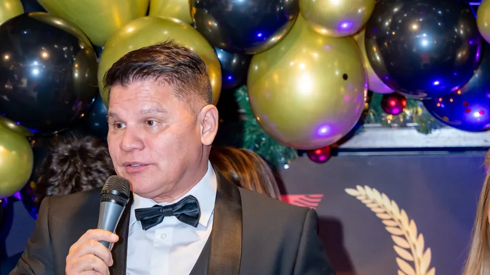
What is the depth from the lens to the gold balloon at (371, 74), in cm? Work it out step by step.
Edge pixels: (355, 34), (383, 94)
True size across the line of sight ≈ 20.8 cm
Size in pixels = √((383 - 355)² + (94 - 34)²) = 66 px
Focal length ≈ 910 px
Distance from the camera = focal length · true size / size in pixels = 910 · 20.8 / 66 = 286.8 cm
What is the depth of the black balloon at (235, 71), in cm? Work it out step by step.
Edge pixels: (228, 51), (228, 89)
True size across the line of sight ≈ 12.3 cm
Size in pixels = 89 - 51 = 38 px
Distance from the camera = focal length · true size / size in pixels = 910 · 12.3 / 38 = 294.6 cm
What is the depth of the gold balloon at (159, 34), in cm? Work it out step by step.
Edge pixels: (98, 64), (220, 64)
True size across the line of sight ≈ 35.7 cm
Size in pixels = 220 - 98 = 122 px
Distance from the camera = focal length · true size / size in pixels = 910 · 35.7 / 122 = 266.3 cm
